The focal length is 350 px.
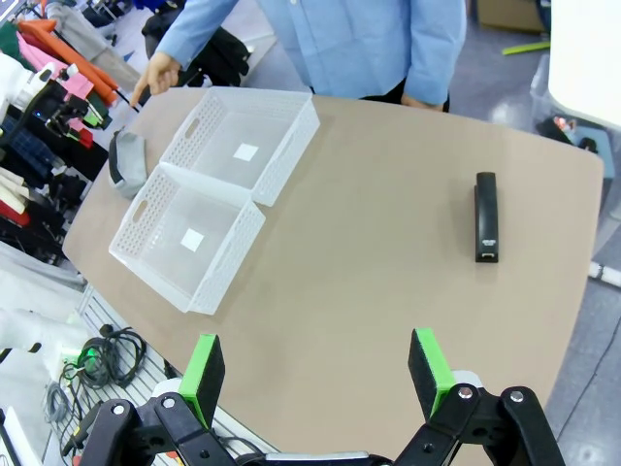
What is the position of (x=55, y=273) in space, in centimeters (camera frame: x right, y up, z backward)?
(-174.8, -23.4, -196.1)

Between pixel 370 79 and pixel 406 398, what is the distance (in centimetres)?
59.0

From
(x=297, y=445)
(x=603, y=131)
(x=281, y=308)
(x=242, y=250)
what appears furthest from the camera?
(x=603, y=131)

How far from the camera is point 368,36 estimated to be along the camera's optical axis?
0.561m

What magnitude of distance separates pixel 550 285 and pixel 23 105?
106.5 cm

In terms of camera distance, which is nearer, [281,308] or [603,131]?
[281,308]

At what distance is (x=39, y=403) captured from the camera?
30.50 inches

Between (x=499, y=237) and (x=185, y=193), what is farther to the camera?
(x=185, y=193)

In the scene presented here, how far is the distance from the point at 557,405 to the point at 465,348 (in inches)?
39.17

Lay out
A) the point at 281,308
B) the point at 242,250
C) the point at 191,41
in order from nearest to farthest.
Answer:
the point at 281,308 < the point at 242,250 < the point at 191,41

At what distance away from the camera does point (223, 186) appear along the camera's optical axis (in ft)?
1.944

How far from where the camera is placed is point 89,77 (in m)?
1.518

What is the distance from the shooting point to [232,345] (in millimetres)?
539

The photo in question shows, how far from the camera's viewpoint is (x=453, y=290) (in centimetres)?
44.2

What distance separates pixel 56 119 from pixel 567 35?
1166 mm

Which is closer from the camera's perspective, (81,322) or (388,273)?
(388,273)

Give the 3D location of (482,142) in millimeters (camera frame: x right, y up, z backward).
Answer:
(275, 155, -505)

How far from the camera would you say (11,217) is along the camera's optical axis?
144.1 cm

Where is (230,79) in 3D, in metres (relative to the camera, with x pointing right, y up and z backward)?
(-0.557, 1.104, -2.222)

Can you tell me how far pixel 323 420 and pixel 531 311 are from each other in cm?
31.3

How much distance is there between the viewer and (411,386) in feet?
1.360

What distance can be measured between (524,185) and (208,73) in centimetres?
221.5

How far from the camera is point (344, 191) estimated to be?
1.867 ft
